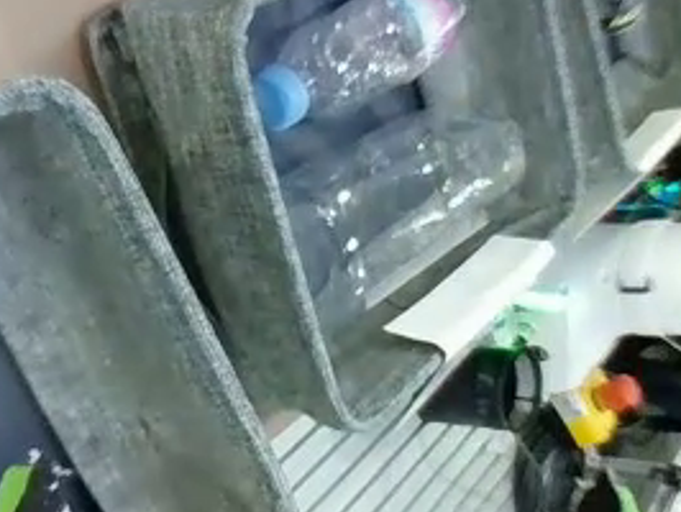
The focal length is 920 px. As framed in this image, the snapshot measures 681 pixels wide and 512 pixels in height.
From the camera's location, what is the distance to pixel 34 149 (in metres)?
0.327

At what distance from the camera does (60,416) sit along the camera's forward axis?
39.4 cm

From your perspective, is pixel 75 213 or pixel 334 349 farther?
pixel 334 349

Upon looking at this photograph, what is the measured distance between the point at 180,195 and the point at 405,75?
203 millimetres

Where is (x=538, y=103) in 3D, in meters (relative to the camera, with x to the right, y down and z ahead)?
(0.136, -0.104, 0.615)

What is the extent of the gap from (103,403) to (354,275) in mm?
200

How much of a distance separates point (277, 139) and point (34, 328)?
0.629 ft

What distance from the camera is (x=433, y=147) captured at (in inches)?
24.01

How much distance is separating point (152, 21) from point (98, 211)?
11.0cm

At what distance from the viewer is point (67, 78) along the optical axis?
1.331 feet

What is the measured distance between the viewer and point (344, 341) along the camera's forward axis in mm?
524

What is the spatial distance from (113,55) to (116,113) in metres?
0.028

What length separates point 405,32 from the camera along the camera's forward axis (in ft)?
1.794

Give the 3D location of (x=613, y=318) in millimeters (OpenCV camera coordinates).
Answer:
(303, 67, 993)

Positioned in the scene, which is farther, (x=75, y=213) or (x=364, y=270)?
(x=364, y=270)

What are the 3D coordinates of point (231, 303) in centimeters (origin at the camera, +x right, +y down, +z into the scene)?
(-5.1, 2.2, 43.2)

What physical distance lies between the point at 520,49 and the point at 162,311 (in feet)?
1.192

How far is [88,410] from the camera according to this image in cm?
39.1

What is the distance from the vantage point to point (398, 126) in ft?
1.972

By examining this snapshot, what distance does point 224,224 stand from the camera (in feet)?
1.343
